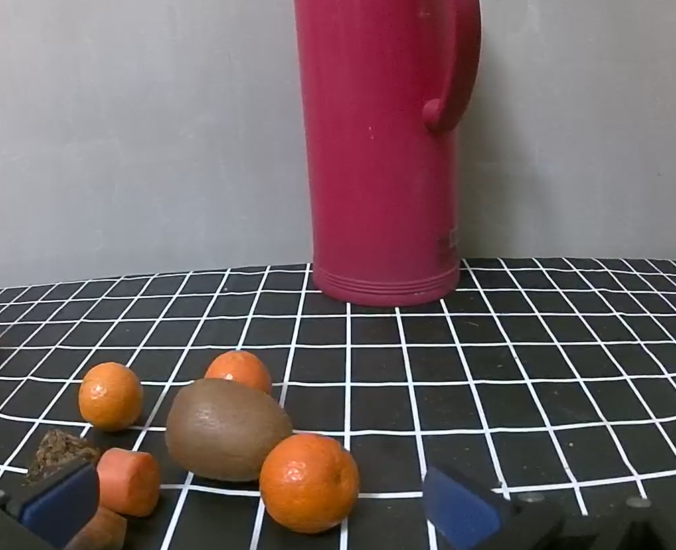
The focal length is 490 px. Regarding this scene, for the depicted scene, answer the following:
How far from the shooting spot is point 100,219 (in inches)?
19.88

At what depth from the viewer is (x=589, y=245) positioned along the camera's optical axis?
1.685ft

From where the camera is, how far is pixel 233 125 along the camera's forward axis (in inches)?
18.66

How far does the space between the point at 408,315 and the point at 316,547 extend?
22.4 cm

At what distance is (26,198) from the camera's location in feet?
1.623

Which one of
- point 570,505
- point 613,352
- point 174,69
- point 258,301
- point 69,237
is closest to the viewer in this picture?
point 570,505

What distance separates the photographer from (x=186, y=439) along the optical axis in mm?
212

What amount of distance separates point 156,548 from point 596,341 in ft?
1.066

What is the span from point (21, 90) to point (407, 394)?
0.507 meters

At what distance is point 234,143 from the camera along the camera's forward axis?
0.480 metres

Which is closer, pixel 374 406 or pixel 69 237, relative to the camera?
pixel 374 406

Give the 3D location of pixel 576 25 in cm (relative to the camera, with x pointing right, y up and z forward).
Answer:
(25.6, 26.5, 43.2)

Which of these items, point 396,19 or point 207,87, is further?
point 207,87

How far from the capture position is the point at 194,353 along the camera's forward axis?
1.122ft

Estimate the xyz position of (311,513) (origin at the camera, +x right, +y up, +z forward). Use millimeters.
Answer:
(-9, -93, 180)

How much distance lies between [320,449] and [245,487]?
0.056m

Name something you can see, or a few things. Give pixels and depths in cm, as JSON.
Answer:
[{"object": "kiwi", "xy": [227, 430], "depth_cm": 20.9}]

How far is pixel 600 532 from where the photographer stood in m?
0.072
